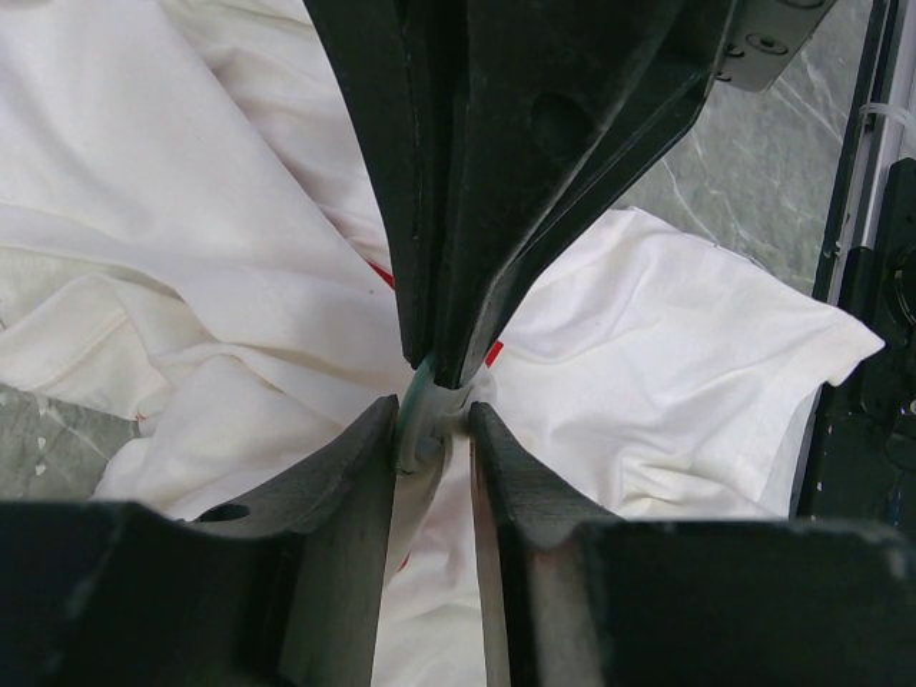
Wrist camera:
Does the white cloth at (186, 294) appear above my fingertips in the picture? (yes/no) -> Yes.
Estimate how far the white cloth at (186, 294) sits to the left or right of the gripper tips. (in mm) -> Just about 90 mm to the left.
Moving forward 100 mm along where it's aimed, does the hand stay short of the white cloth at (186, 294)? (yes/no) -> no
